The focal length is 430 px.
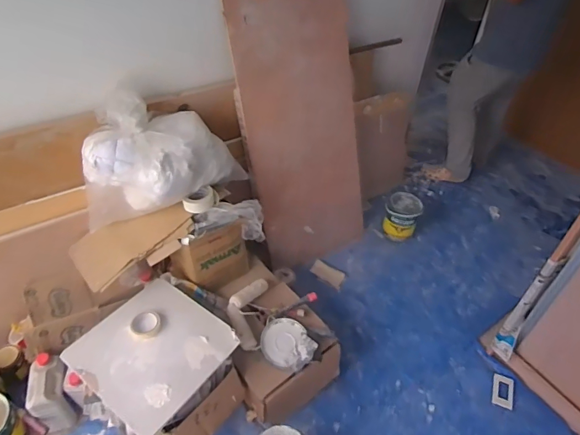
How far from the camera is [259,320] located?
1.59 meters

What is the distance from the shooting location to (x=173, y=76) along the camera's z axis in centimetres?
163.1

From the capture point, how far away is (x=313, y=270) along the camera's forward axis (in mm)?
2062

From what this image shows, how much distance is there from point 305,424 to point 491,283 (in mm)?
1149

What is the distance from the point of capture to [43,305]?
62.65 inches

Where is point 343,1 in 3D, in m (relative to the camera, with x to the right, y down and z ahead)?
(0.230, -0.928, 1.817)

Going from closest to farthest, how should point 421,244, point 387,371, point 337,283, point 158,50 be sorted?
point 158,50, point 387,371, point 337,283, point 421,244

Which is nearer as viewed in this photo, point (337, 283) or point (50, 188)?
point (50, 188)

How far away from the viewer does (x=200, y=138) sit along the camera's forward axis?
1.53 meters

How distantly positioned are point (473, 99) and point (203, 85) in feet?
5.05

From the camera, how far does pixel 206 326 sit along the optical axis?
56.19 inches

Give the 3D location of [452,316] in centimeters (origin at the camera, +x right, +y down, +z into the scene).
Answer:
(73.2, 44.5, 197.2)

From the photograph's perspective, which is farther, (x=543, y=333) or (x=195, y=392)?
(x=543, y=333)

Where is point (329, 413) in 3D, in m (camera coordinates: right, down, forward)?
(0.148, 0.732, 1.634)

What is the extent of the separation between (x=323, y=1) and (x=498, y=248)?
5.087 ft

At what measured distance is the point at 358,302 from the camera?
1.99m

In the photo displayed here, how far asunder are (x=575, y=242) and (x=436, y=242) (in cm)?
97.1

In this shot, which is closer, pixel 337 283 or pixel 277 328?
pixel 277 328

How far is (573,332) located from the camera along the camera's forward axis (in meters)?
1.53

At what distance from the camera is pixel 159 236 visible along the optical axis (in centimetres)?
163.5

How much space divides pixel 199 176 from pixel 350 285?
921 millimetres

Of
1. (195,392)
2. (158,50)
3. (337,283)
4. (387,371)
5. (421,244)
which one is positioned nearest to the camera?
(195,392)

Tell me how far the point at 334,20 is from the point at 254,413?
5.294ft
